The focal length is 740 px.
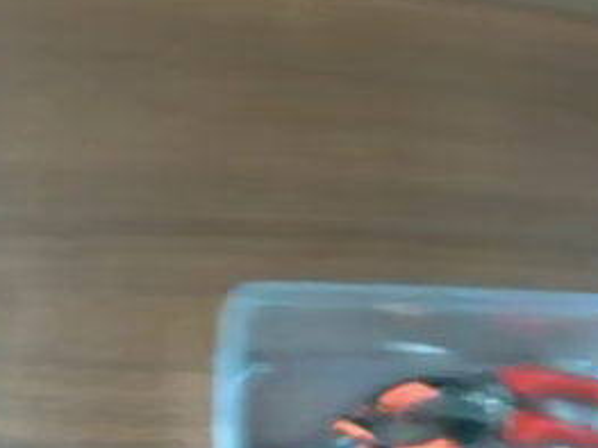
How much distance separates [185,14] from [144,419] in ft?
1.034

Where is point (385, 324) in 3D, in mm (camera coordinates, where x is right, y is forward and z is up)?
(52, 456, -62)

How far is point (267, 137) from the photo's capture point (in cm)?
54.9

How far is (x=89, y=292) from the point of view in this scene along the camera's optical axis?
463 millimetres

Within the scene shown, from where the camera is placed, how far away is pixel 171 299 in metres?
0.476

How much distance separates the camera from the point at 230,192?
0.521 meters

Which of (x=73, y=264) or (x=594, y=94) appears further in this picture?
(x=594, y=94)

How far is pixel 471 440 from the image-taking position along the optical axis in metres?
0.481

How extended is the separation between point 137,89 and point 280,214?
0.461 ft

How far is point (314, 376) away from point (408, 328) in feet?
0.222

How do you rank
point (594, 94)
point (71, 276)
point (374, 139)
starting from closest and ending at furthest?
point (71, 276)
point (374, 139)
point (594, 94)

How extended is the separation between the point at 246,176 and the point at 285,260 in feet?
0.225

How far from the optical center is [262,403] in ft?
1.512

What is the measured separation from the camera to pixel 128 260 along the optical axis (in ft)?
1.573

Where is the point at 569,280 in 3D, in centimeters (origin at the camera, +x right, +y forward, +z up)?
(19.8, 56.1, -4.3)

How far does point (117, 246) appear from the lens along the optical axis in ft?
1.582

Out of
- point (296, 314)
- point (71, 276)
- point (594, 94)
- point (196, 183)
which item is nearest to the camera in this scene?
point (296, 314)

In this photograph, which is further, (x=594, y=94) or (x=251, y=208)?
(x=594, y=94)

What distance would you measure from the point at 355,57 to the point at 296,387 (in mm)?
274

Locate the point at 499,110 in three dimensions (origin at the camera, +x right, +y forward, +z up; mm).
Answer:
(158, 614, 90)

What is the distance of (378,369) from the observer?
0.488 meters

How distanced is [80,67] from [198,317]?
0.208 meters

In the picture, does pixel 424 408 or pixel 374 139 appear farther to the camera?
pixel 374 139
